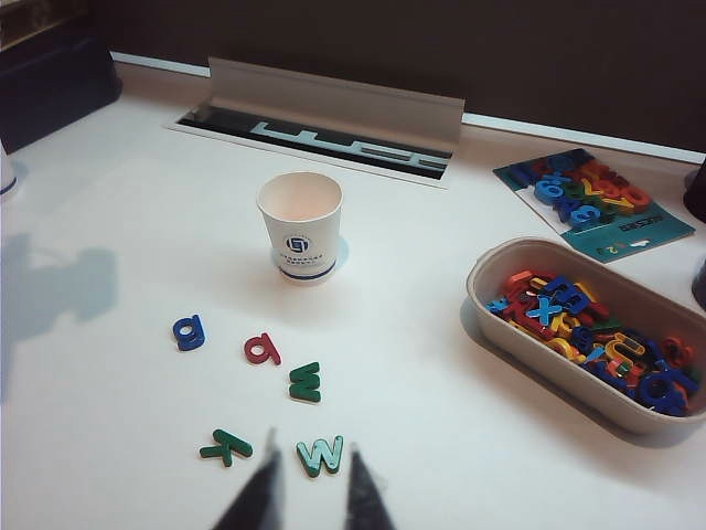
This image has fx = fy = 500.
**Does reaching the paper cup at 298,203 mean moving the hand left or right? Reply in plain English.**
Horizontally, the paper cup at 298,203 is offset from the gripper to the left.

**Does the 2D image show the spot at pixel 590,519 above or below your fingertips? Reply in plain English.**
The spot at pixel 590,519 appears below the fingertips in the 2D image.

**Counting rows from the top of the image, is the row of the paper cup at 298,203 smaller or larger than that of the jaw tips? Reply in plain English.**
The row number is smaller for the paper cup at 298,203.

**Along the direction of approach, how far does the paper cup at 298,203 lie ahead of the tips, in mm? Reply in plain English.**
The forward distance from the fingertips along the gripper's pointing direction to the paper cup at 298,203 is 358 mm.

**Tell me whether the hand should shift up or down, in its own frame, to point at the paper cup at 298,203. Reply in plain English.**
In gripper coordinates, the vertical direction toward the paper cup at 298,203 is down.

